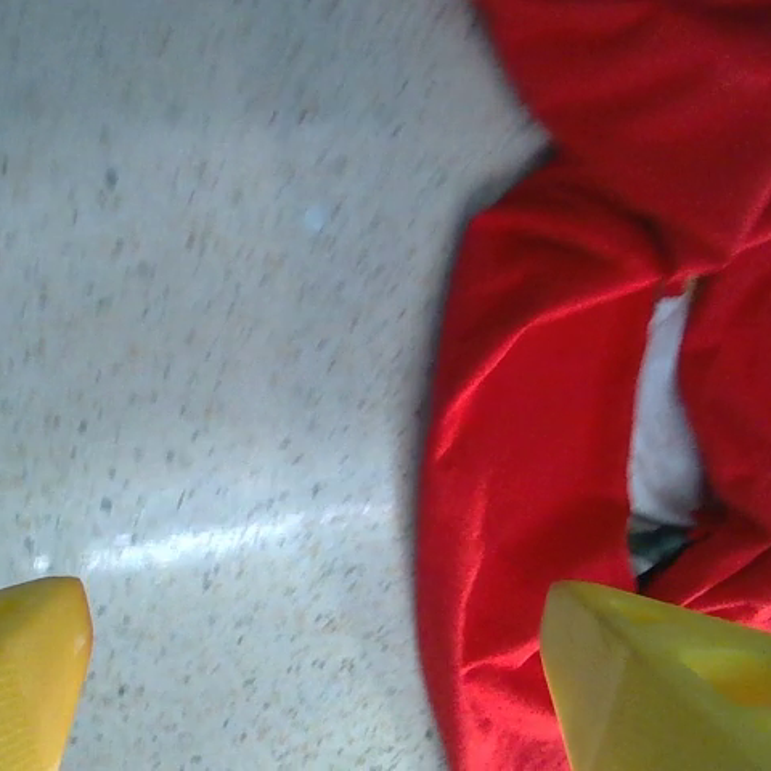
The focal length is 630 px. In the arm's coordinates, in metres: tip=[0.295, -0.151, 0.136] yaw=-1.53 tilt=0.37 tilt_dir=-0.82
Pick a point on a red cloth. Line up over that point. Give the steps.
Red cloth: at (678, 105)
Where the gripper would land: (209, 404)
Offset right in the image ~ 0.137 m
Offset up in the image ~ 0.093 m
Image right, in the arm's axes = (cos(yaw), sin(yaw)) = (cos(-1.53), sin(-1.53)) = (0.041, -0.999)
Image up, in the arm's axes = (-sin(yaw), cos(yaw)) = (0.999, 0.041)
Move = offset right * image right + offset up * image up = 0.137 * (0.041, -0.999) + 0.093 * (0.999, 0.041) = (0.099, -0.133) m
Target = tip + move = (0.295, -0.151) + (0.099, -0.133) = (0.394, -0.284) m
Distance to move = sqrt(0.099**2 + (-0.133)**2) = 0.166 m
Already lined up (within 0.02 m)? 0.166 >= 0.02, so no
